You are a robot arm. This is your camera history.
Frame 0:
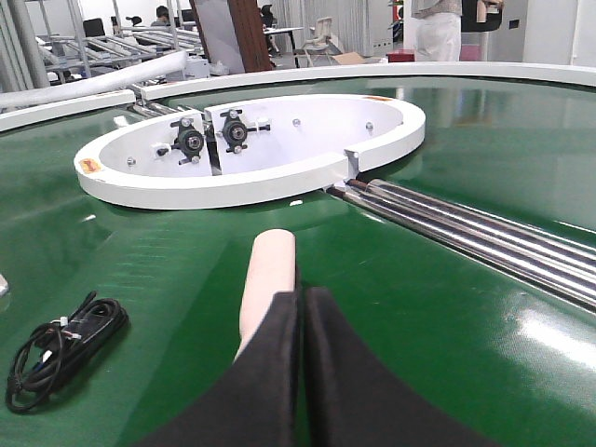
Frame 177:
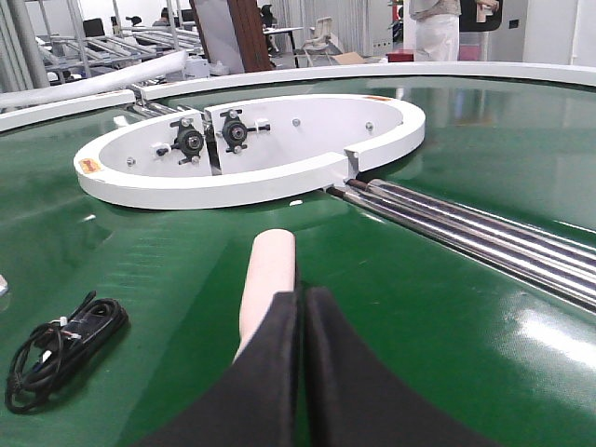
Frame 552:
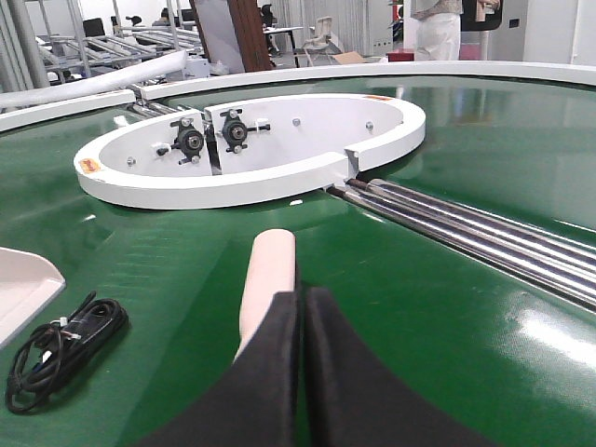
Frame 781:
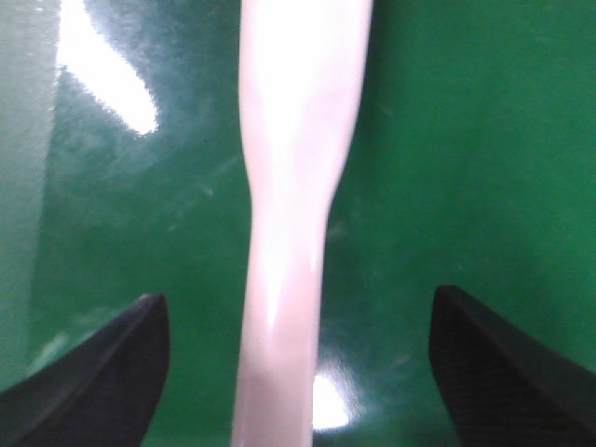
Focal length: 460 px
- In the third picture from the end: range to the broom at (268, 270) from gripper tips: 25 cm.
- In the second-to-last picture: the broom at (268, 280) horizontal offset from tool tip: 2 cm to the left.
